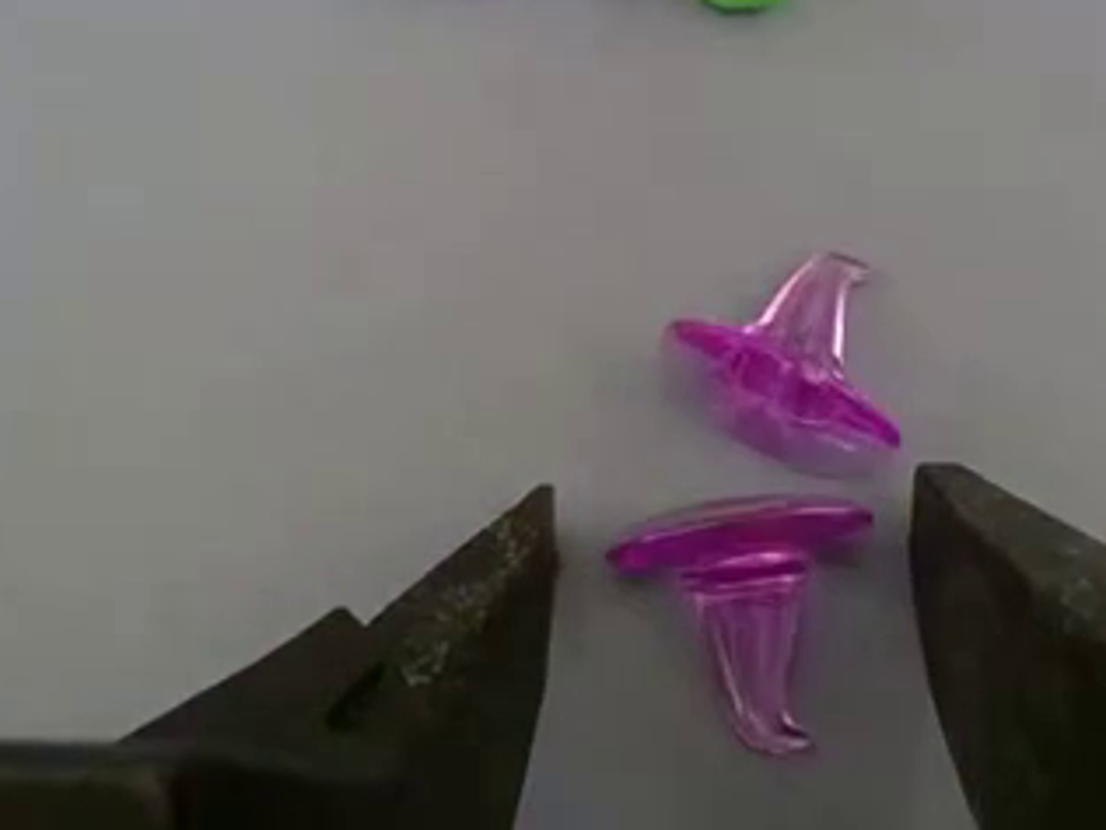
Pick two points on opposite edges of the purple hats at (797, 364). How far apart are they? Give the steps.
True size ≈ 1.9 cm
Endpoints: (767, 300), (849, 474)
Apparent size = √((849 - 767)² + (474 - 300)²) = 192 px
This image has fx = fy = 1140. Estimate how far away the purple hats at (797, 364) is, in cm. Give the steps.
Distance from the camera = focal length × true size / apparent size = 1140 × 1.9 / 192 = 11.3 cm
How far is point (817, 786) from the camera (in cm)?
10.2
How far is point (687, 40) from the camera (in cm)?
12.8
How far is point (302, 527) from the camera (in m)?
0.109
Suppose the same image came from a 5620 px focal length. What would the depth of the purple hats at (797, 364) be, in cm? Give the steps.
Distance from the camera = focal length × true size / apparent size = 5620 × 1.9 / 192 = 55.6 cm
